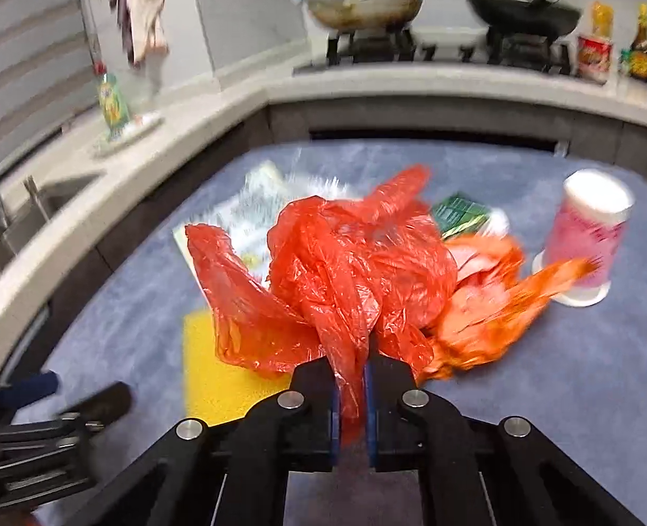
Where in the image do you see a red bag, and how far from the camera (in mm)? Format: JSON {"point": [351, 265], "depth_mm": 120}
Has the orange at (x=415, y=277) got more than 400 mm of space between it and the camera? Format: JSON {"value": null}
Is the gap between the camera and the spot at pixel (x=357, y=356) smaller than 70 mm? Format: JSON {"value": false}
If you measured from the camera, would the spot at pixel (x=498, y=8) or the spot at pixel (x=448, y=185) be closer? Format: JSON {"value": "spot at pixel (x=448, y=185)"}
